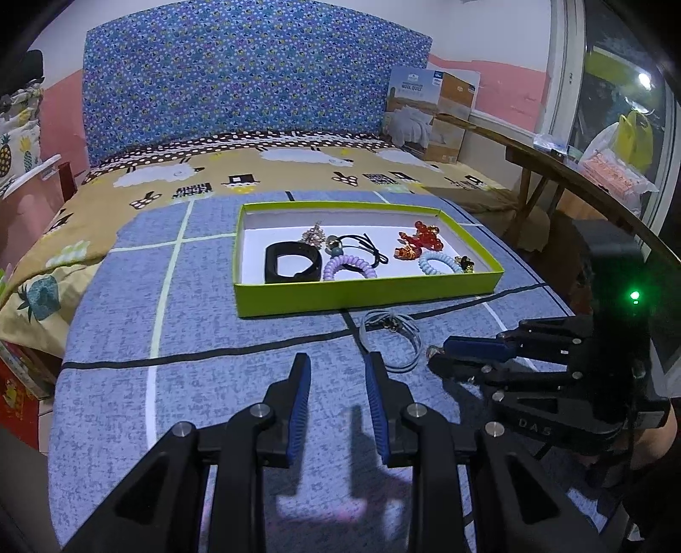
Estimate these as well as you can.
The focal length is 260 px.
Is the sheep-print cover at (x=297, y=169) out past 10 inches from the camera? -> Yes.
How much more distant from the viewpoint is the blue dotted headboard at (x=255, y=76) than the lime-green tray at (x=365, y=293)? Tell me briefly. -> Roughly 27.4 inches farther from the camera.
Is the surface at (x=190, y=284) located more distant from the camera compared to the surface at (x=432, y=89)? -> No.
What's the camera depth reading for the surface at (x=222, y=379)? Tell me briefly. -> Approximately 6.1 inches.
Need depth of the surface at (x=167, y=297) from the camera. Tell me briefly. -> Around 7.9 inches.
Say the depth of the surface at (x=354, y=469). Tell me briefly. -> The depth is 4.9 inches.
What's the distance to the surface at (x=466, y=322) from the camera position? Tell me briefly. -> The camera is 9.0 inches from the surface at (x=466, y=322).
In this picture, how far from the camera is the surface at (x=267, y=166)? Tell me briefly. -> Approximately 29.5 inches.
